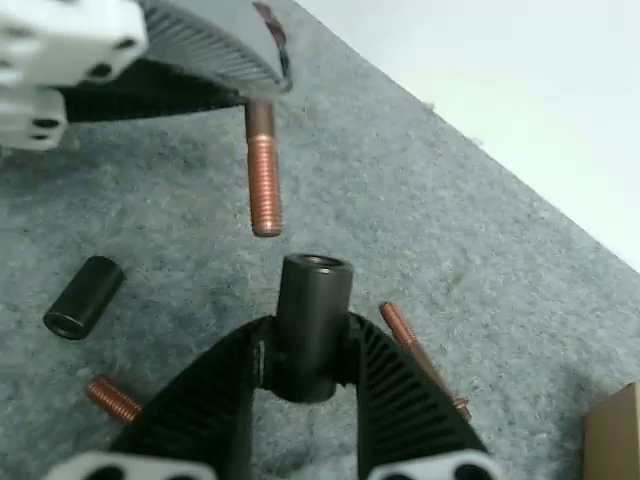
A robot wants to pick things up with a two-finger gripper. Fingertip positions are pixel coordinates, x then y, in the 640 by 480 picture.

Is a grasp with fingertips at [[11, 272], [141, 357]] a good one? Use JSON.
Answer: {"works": true}

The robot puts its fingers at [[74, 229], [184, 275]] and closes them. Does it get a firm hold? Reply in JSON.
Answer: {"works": false, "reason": "misses"}

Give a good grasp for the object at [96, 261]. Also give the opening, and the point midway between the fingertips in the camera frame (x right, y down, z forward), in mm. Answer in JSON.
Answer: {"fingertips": [[40, 284], [134, 315]], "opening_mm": 41, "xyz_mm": [-106, 26, 197]}

